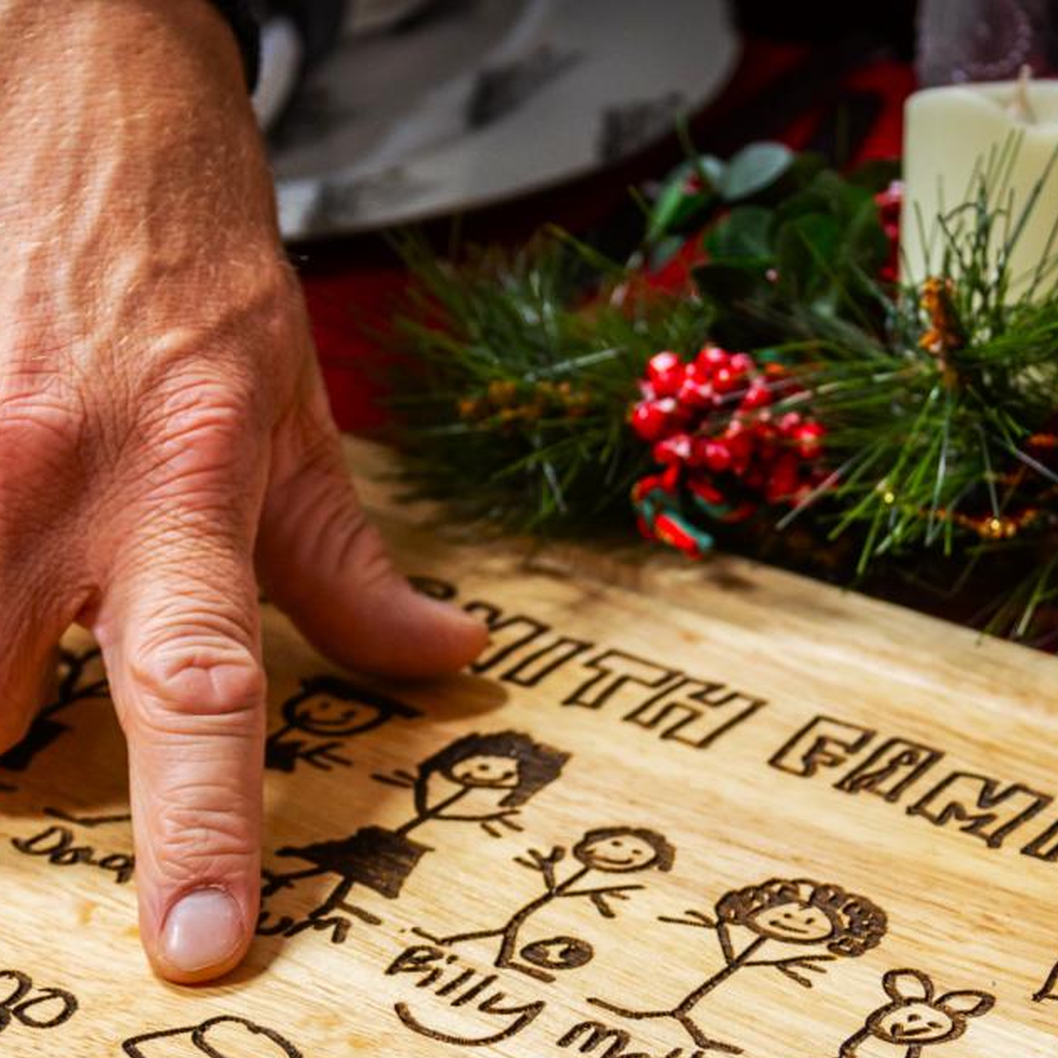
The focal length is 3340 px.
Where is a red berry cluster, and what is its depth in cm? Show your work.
Position in the image: (717, 444)
Edge pixels: (670, 544), (756, 363)
Size in pixels = sqrt((756 - 670)**2 + (544 - 363)**2) = 200 px
Physical size ~ 3.6 cm
Depth = focal length * physical size / size in pixels = 3340 * 3.6 / 200 = 60.1 cm
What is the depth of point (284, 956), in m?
0.50
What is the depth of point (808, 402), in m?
0.58
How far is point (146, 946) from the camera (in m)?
0.49
